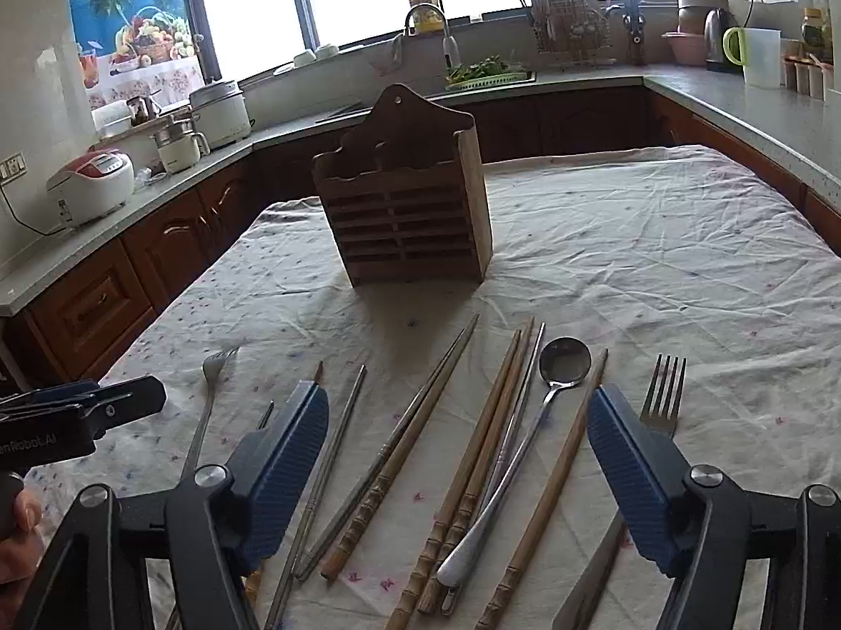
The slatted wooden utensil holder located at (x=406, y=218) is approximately 6.2 inches in width.
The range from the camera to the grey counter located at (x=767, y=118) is 22.7 inches.
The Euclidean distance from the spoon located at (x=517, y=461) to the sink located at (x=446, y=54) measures 68.4 inches.
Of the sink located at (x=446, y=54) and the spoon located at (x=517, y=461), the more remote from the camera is the sink.
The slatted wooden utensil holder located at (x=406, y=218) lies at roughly 15.6 inches from the camera.
